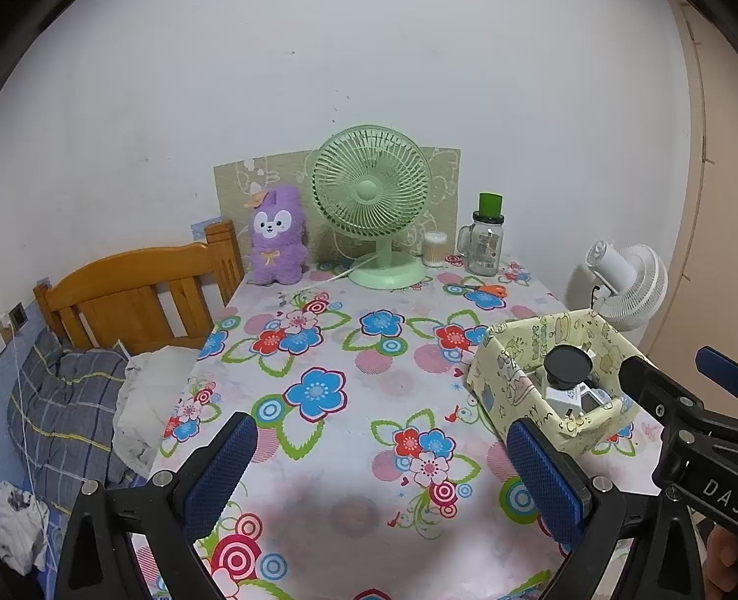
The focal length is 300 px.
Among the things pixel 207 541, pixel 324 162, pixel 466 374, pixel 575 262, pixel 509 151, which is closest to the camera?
pixel 207 541

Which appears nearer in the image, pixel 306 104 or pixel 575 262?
pixel 306 104

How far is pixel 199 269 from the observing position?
692 millimetres

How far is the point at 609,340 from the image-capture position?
12.05 inches

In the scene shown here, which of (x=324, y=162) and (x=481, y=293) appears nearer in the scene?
(x=324, y=162)

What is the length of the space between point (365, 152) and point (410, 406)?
0.392 meters

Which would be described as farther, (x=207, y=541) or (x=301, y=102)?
(x=301, y=102)

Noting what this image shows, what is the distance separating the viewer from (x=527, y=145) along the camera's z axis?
640 mm

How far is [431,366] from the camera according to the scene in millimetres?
409

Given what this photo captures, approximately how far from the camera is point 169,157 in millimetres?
575

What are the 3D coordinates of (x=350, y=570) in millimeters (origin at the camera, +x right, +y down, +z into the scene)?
(-19, 230, 180)

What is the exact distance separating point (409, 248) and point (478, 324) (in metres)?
0.332

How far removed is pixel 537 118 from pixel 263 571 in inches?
39.26

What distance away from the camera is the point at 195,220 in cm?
66.9

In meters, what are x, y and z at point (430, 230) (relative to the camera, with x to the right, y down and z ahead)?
(0.150, -0.172, 0.717)

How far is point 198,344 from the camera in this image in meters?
0.800

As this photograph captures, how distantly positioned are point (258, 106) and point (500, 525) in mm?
838

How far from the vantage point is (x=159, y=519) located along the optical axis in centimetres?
4.5

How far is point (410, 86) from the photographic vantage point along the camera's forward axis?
1.851 feet

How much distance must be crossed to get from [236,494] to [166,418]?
0.277 metres

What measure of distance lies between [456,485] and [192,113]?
2.854 ft

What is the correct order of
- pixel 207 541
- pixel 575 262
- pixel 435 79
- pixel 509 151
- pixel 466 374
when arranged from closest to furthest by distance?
pixel 207 541
pixel 466 374
pixel 435 79
pixel 509 151
pixel 575 262

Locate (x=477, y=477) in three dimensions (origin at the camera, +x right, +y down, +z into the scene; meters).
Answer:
(0.111, 0.180, 0.256)
